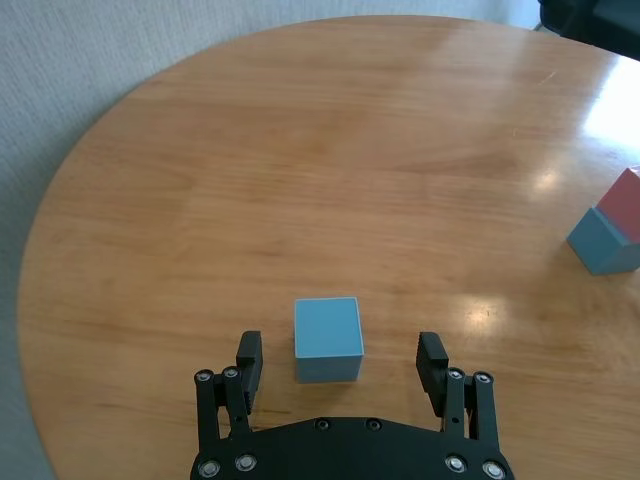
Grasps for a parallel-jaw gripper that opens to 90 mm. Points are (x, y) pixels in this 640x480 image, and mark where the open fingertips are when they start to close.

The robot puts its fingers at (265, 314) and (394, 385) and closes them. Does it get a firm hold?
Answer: Yes

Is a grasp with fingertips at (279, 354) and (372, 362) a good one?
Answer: Yes

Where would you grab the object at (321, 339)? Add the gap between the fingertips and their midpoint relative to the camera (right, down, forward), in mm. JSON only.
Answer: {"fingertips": [[273, 350], [377, 347]], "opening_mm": 52, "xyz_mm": [5, 53, 198]}

